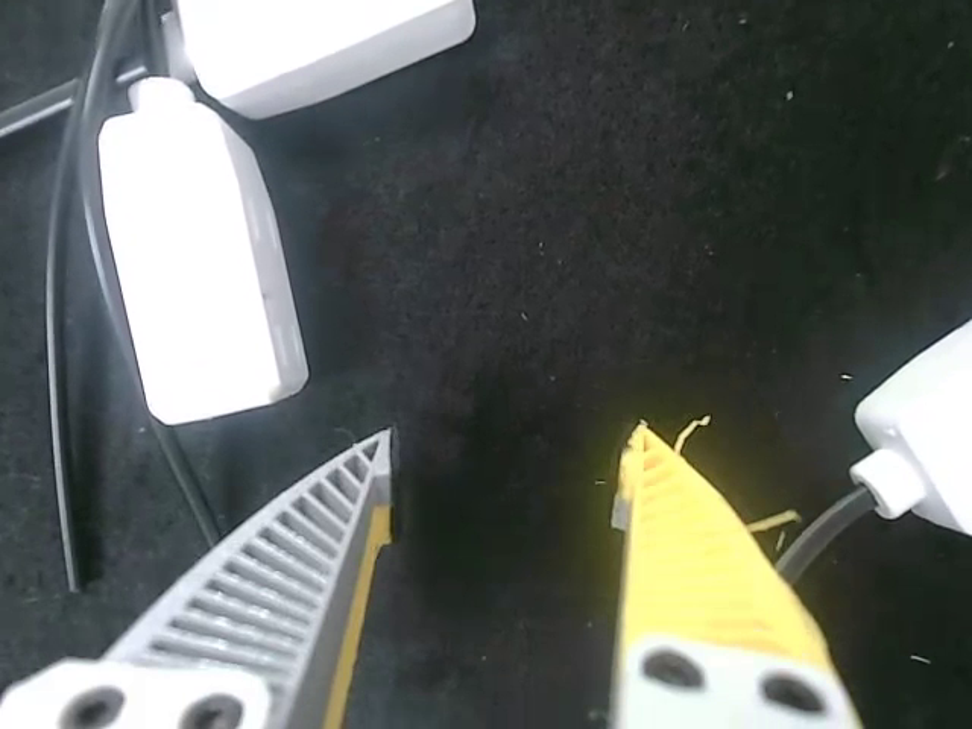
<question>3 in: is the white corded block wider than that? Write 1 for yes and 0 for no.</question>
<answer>0</answer>
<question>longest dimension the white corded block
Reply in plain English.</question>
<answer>Somewhere around 2.3 in.</answer>
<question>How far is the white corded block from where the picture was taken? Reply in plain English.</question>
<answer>It's about 4.3 in away.</answer>
